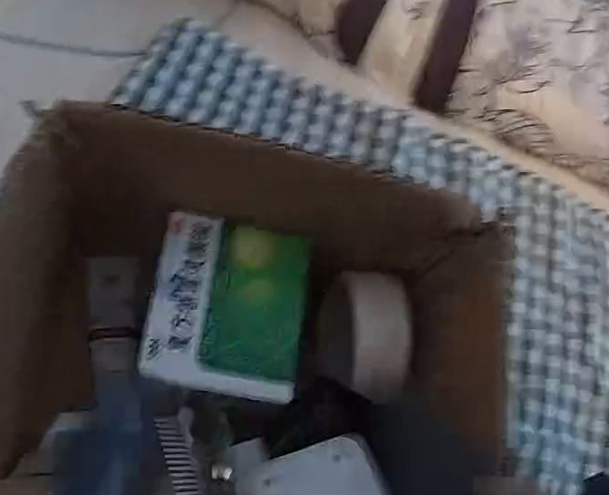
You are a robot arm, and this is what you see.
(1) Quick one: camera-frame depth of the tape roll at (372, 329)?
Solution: 29.0 cm.
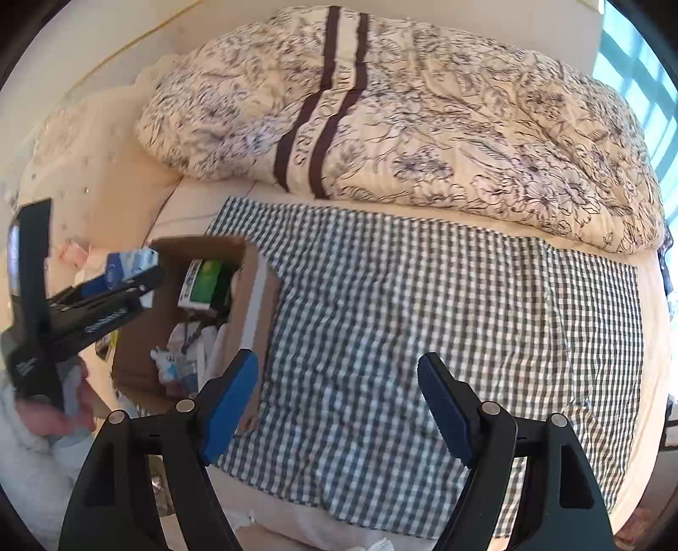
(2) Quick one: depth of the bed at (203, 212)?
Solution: 58.7 cm.
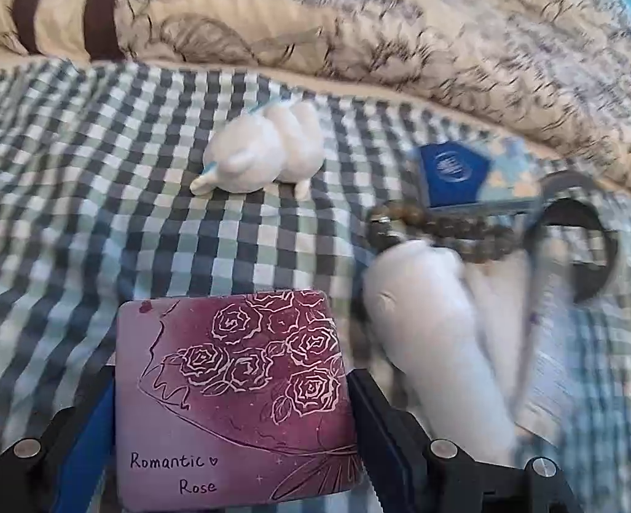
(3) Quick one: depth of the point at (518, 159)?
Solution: 20.5 cm.
